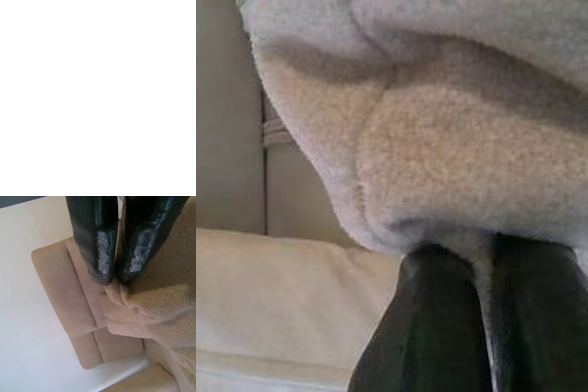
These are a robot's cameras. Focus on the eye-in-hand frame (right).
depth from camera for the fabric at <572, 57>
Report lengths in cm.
6.4 centimeters from the camera.
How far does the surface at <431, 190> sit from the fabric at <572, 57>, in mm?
My estimate is 24 millimeters.
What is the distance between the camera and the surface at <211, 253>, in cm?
I'd say 63.4 centimeters.
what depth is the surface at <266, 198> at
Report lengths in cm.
It's roughly 86.8 centimeters from the lens.
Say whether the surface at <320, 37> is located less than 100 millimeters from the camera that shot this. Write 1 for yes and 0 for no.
1
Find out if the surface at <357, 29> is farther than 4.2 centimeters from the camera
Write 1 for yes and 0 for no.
1
